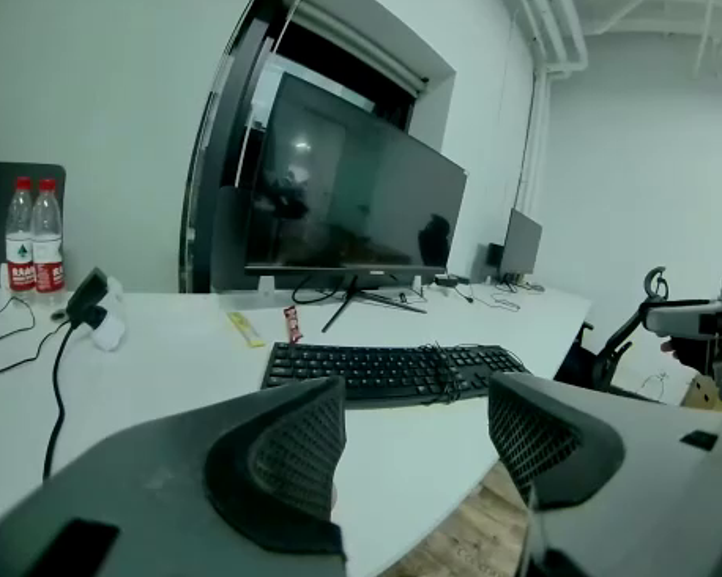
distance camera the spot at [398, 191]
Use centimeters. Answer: 53.5 centimeters
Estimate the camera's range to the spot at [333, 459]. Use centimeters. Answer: 8.7 centimeters
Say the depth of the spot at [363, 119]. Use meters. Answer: 0.416 meters
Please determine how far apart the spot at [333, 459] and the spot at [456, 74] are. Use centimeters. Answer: 129.6 centimeters
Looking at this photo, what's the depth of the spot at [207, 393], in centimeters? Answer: 26.9 centimeters
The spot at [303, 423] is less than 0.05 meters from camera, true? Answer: no
